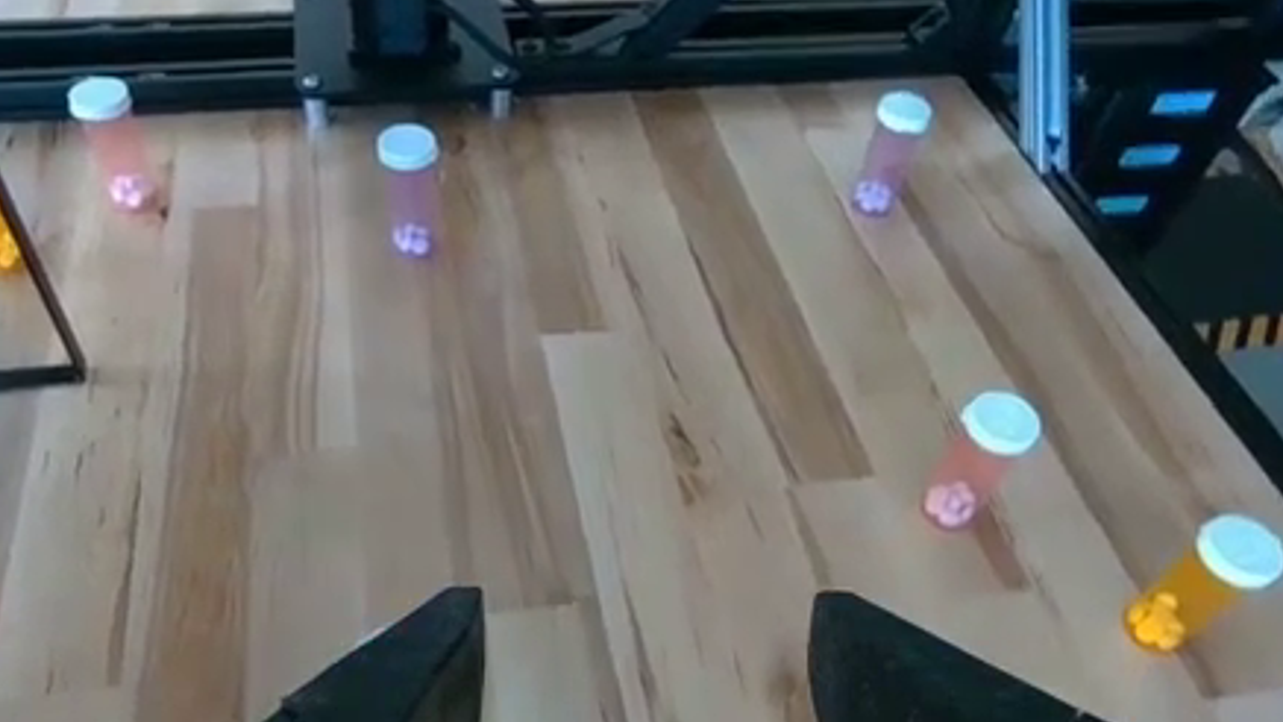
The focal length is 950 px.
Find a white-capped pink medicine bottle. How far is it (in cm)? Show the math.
Location: (902, 115)
Endpoints: (876, 215), (909, 93)
Apparent span = sqrt((909 - 876)^2 + (215 - 93)^2) = 126 px
Physical span ≈ 6.6 cm
Distance from the camera = focal length * physical span / apparent span = 950 * 6.6 / 126 = 49.8 cm
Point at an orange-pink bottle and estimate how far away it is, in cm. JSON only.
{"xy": [999, 421], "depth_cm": 35.9}
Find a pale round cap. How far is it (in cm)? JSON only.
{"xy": [1240, 550], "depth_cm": 32.9}
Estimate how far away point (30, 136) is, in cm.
52.2
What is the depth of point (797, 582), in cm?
38.1
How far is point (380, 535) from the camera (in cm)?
38.2
